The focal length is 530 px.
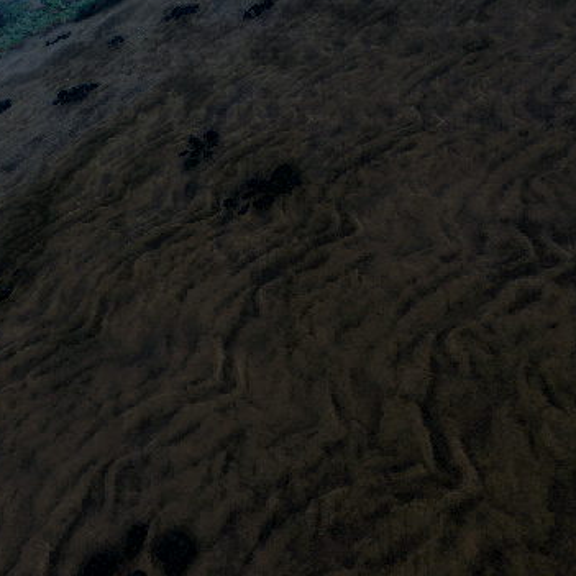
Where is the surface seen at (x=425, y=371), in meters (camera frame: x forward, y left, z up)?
(2.63, -0.72, -0.43)

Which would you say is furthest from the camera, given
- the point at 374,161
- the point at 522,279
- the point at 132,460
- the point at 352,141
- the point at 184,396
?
the point at 352,141

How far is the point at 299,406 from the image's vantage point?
2.82 metres

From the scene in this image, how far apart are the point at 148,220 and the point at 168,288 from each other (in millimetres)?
1143

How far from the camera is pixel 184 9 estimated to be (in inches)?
396

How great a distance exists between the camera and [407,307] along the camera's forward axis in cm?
303

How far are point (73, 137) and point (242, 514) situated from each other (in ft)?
21.0

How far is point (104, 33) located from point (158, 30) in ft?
7.27

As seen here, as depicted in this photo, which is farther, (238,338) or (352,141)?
(352,141)

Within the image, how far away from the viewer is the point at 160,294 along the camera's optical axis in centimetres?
401

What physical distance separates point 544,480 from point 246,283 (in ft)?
7.65

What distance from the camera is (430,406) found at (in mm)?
2500

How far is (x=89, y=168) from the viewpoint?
638cm

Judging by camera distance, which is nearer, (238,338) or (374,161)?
(238,338)

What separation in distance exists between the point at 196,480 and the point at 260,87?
4.91 meters

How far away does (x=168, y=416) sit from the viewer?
3.14 metres

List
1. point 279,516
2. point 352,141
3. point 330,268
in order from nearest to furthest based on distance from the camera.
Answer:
point 279,516
point 330,268
point 352,141

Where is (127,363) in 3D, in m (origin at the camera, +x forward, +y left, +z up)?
(3.63, 1.05, -0.51)

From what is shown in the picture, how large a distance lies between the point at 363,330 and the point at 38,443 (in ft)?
6.93

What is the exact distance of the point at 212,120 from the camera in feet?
19.9

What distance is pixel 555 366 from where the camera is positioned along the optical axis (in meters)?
2.36

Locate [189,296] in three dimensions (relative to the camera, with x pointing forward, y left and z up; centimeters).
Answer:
(389, 69, -7)

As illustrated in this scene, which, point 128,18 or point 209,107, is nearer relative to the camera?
point 209,107
